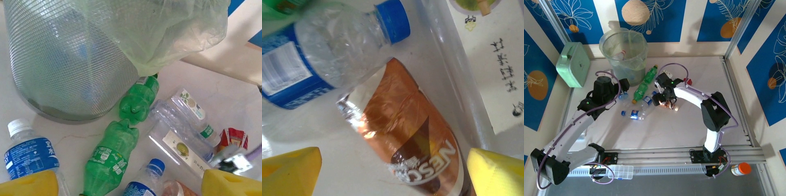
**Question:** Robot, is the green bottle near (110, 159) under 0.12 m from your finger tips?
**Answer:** no

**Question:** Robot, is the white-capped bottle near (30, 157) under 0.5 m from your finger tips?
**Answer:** yes

